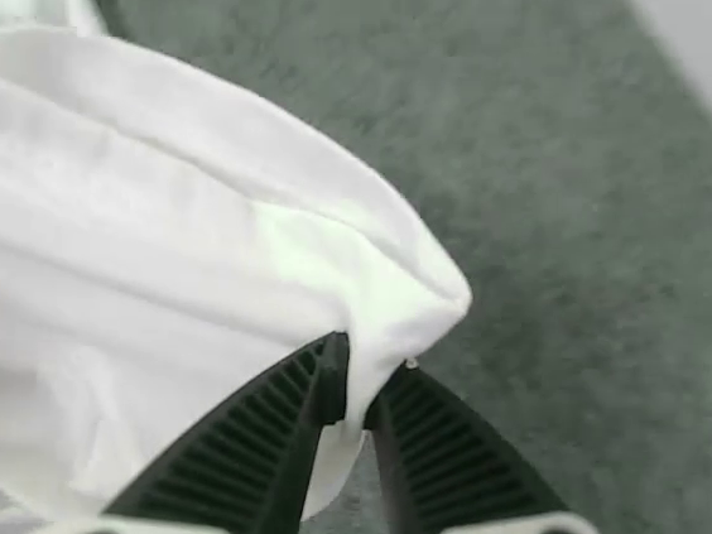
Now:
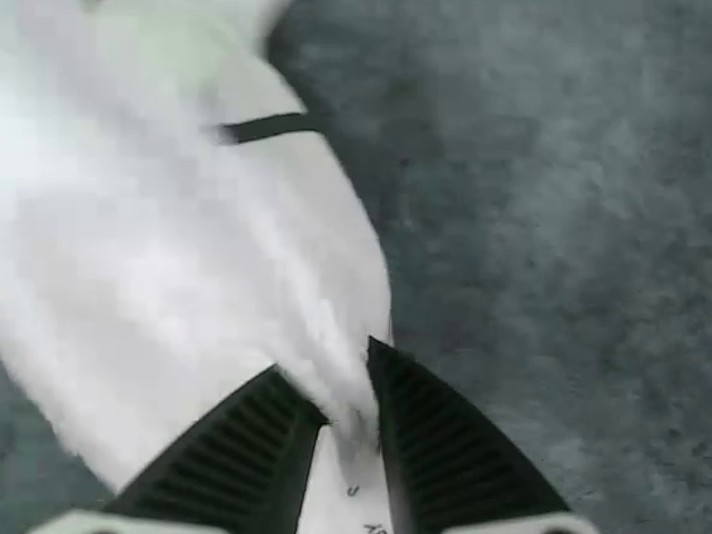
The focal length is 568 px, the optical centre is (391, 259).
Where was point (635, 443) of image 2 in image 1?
hidden
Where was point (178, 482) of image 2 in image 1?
on the gripper
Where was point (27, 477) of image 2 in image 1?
out of view
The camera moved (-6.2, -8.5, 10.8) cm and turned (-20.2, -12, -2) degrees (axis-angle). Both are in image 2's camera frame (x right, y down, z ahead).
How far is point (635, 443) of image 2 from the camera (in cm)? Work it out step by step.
Match in image 1: hidden, so can't triangulate
Depth ≈ 16.7 cm
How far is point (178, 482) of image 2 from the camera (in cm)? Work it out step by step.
Match in image 1: it moves with the camera, so can't triangulate
Depth ≈ 8.5 cm
